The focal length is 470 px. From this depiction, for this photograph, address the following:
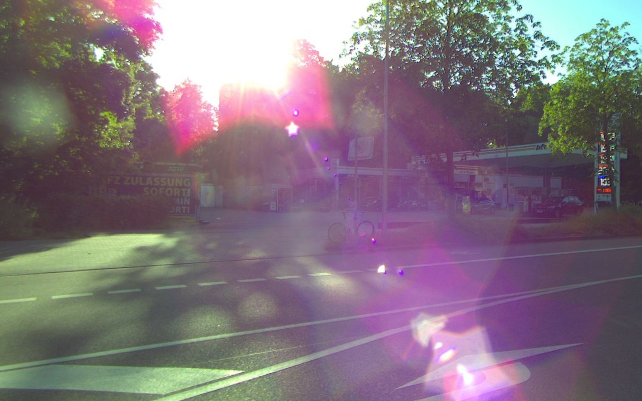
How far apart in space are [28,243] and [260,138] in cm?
4363

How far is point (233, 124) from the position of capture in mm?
55896

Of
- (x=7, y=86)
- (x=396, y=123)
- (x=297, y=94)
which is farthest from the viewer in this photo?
(x=297, y=94)

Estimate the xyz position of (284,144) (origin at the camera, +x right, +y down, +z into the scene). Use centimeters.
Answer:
(-470, -695, 6025)

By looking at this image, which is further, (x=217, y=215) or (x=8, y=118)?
(x=217, y=215)

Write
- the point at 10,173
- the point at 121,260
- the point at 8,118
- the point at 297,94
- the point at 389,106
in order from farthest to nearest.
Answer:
the point at 297,94, the point at 8,118, the point at 10,173, the point at 389,106, the point at 121,260

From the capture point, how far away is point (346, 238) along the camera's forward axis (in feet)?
43.9

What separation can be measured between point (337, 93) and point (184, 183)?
37638mm

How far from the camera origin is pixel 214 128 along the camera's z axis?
57.0 meters

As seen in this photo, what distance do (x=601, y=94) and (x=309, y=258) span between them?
15974 millimetres

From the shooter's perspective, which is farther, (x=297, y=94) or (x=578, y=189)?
(x=578, y=189)

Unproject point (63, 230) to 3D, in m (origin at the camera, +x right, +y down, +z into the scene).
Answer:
(-9.25, 1.02, 17.41)

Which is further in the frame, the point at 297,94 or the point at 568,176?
the point at 568,176

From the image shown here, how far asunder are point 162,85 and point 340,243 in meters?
75.4

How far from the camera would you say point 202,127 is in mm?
60825

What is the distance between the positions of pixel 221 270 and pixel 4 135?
16539 millimetres

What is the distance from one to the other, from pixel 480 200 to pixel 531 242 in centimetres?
2800

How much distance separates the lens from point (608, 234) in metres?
18.2

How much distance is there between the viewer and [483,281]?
25.6 feet

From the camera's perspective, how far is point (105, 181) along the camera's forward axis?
26333 mm

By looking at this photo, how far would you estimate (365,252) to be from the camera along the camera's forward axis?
12202 mm

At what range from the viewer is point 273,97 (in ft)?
196

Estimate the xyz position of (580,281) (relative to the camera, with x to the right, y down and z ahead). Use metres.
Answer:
(4.36, 1.31, 7.68)
